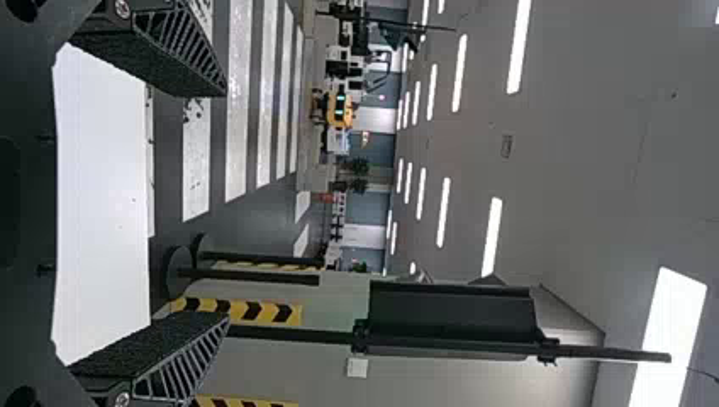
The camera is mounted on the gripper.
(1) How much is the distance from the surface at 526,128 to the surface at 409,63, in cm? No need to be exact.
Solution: 834
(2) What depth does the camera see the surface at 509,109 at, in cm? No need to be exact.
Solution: 406
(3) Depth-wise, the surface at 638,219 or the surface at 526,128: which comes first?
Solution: surface at 638,219
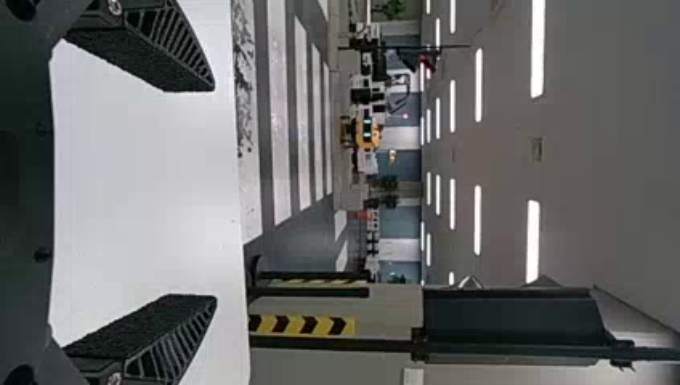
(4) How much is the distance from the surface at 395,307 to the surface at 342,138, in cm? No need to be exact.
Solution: 508
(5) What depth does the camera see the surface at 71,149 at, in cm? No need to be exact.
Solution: 29
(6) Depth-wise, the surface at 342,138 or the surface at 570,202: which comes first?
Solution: surface at 570,202
